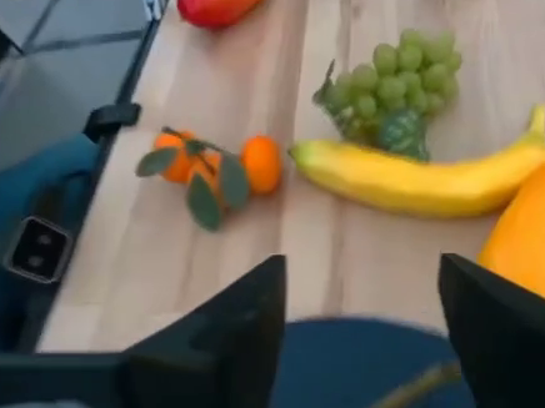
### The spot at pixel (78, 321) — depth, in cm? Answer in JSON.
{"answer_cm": 32.8}

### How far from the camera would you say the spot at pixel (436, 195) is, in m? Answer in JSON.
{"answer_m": 0.253}

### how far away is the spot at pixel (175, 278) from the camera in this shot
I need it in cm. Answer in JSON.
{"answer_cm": 31.8}

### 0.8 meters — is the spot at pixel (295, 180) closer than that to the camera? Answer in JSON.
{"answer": true}

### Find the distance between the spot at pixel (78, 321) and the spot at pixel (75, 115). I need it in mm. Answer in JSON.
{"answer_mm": 1784}

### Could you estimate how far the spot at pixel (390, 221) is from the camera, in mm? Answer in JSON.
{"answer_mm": 284}

